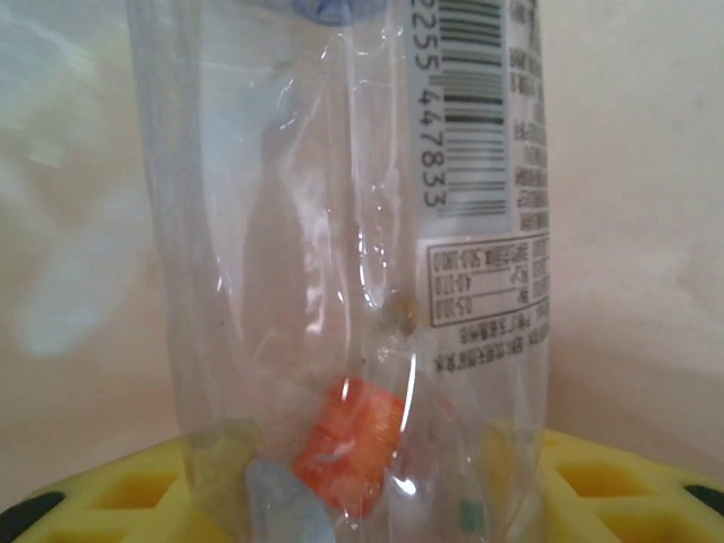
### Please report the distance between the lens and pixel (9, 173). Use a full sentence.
Measured from the camera, pixel (9, 173) is 38.3 centimetres away.

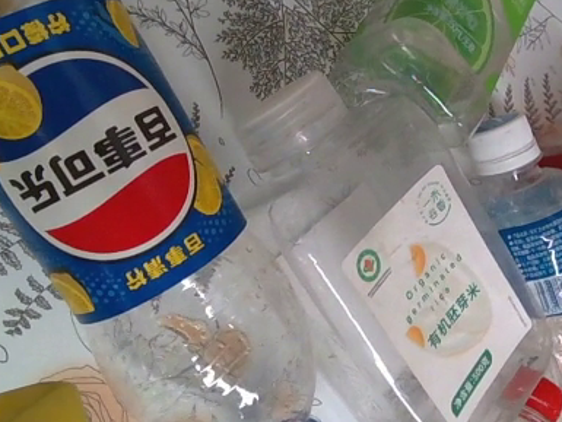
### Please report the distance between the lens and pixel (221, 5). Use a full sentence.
Measured from the camera, pixel (221, 5) is 23.1 centimetres away.

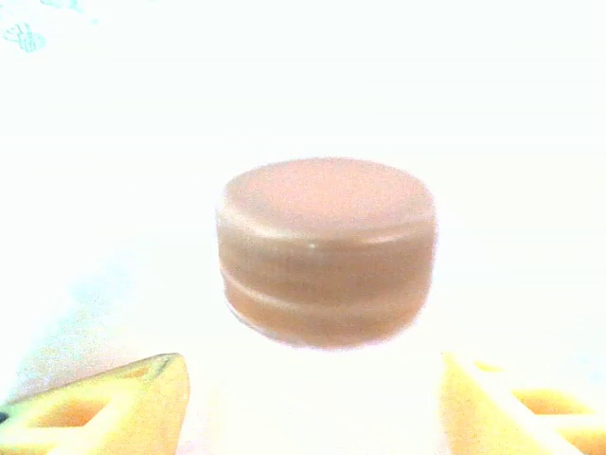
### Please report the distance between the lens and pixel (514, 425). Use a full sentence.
Measured from the camera, pixel (514, 425) is 5.8 centimetres away.

